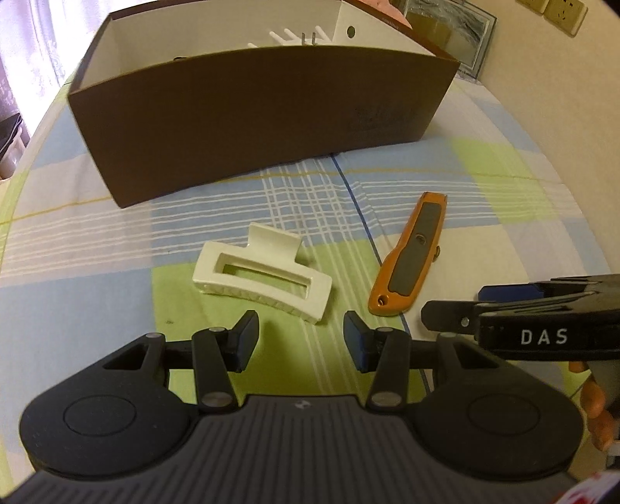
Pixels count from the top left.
Give me the depth of the brown box @ column 248, row 116. (Unit: cm)
Answer: about 19.6 centimetres
Say whether the point at column 353, row 118 sits closer to the lens than the point at column 412, row 135 does.
Answer: yes
Which object has the greater depth, the point at column 266, row 35 or the point at column 314, row 57?
Answer: the point at column 266, row 35
